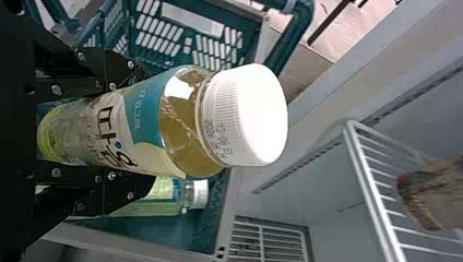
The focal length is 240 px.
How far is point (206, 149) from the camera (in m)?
0.094
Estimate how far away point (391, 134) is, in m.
0.360
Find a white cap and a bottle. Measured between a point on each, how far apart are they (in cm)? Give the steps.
White cap: at (245, 109), depth ≈ 8.5 cm
Bottle: at (194, 122), depth ≈ 9.4 cm
Difference in the image plane ≈ 2.0 cm
Depth difference = 9.4 − 8.5 = 0.9 cm
Total distance = √(difference in the image plane² + depth difference²) = √(2.0² + 0.9²) = 2.2 cm
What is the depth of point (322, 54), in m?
1.141
